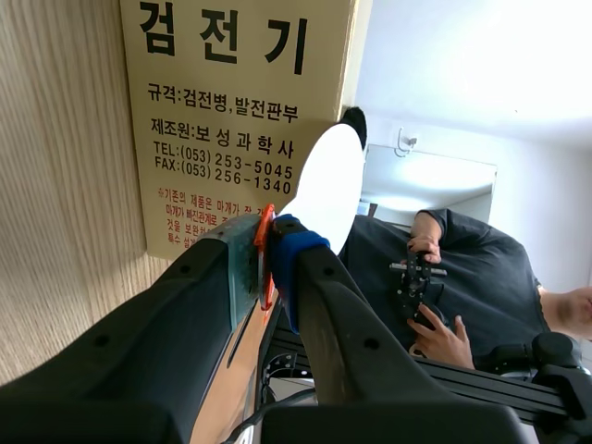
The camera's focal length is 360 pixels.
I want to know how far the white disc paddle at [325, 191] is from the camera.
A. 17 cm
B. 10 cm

A

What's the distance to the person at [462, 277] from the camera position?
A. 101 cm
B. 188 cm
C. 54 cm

A

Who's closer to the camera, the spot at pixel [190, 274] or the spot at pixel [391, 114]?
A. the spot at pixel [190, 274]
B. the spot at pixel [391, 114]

A

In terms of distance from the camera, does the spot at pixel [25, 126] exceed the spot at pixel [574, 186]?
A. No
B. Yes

A

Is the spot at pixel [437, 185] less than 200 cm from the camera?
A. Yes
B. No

B

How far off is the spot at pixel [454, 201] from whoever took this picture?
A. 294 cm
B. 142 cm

A

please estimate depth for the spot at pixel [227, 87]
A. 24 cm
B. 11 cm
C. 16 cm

C

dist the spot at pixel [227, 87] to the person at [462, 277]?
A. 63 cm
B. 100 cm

B

